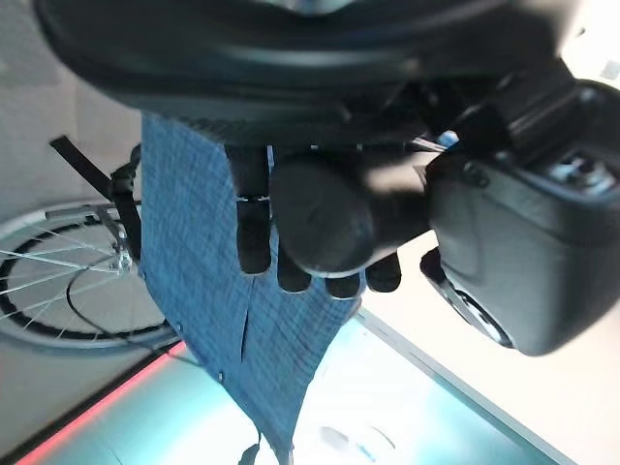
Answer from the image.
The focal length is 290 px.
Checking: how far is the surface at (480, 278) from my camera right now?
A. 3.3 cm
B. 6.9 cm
B

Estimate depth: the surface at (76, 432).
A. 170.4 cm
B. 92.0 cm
B

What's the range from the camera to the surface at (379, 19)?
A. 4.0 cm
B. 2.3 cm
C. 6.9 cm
A

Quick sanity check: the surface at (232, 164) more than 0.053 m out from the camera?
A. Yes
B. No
A

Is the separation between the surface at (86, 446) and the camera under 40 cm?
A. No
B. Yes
A

